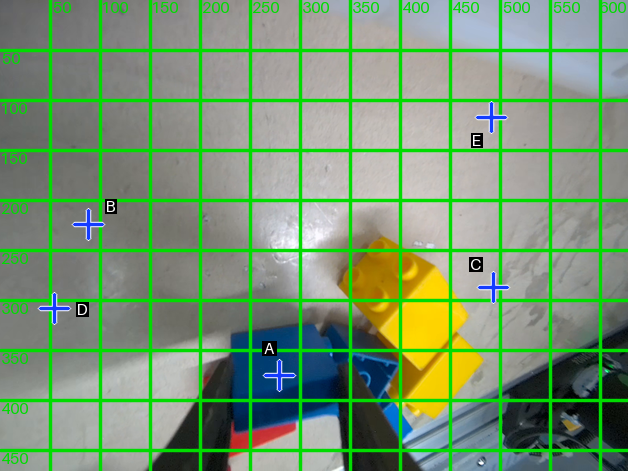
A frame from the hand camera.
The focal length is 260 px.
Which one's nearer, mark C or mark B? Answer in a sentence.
Mark C and mark B differ in depth, and the closer of them is mark B.

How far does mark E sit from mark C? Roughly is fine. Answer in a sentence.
The straight-line distance between mark C and mark E is 4 inches.

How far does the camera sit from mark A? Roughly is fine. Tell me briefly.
The depth at mark A is 4 inches.

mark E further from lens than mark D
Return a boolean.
True

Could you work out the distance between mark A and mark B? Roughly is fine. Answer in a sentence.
Mark B lies at a distance from mark A of about 3 inches.

